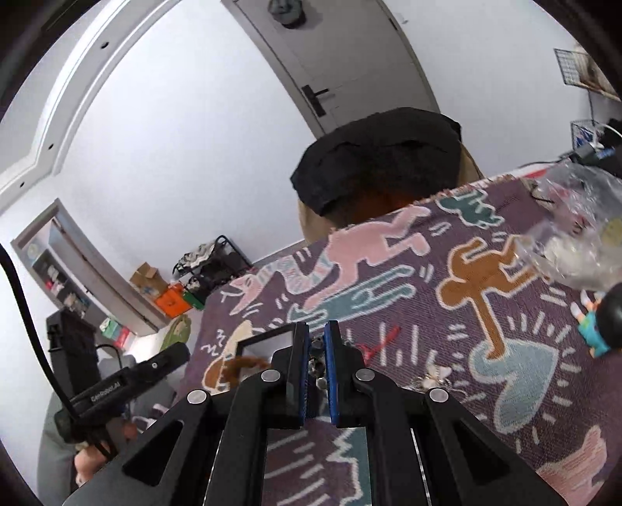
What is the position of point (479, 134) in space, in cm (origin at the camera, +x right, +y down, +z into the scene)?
(89.2, -72.5, 92.4)

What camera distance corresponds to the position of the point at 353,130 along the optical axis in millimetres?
574

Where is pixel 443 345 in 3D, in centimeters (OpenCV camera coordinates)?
(15.0, 9.0, 24.1)

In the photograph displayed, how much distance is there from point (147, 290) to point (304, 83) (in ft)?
8.108

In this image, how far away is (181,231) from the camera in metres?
1.866

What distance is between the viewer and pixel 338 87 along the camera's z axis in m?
1.186

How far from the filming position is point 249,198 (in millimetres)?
1701

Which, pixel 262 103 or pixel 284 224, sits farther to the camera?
pixel 284 224

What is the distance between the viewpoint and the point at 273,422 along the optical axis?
0.222ft

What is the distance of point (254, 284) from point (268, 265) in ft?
0.178

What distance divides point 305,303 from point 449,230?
27.7 cm

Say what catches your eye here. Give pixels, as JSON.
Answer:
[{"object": "dark beaded chain", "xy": [317, 364]}]

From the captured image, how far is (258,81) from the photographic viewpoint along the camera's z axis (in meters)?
1.152

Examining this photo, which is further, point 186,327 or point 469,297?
point 186,327

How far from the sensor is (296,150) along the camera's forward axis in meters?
1.478

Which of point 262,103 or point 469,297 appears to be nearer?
point 469,297

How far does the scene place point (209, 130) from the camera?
134.7 centimetres

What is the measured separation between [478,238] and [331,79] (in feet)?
4.635
